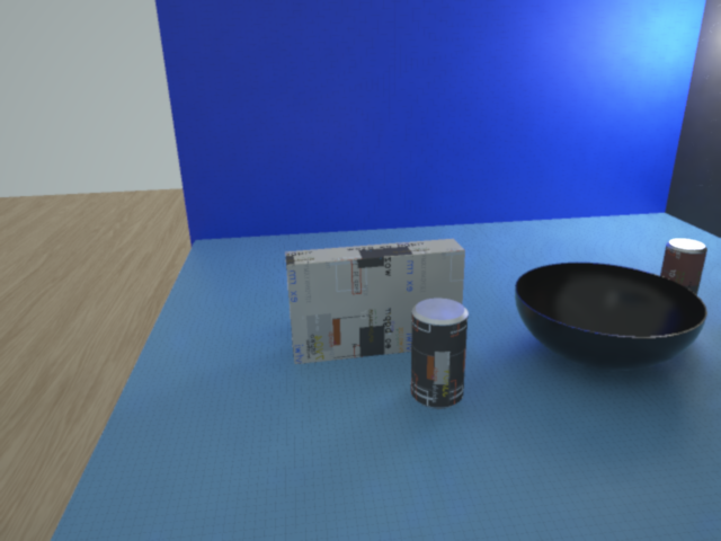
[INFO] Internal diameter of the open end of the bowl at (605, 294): 235 mm
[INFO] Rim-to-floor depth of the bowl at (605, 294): 87 mm
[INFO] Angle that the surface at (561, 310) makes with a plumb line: 50°
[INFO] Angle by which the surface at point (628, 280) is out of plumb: 13°
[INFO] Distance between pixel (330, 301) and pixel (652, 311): 471 mm
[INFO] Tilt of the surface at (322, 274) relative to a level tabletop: 90°
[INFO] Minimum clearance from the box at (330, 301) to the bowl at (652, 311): 72 mm
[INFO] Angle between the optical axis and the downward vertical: 68°
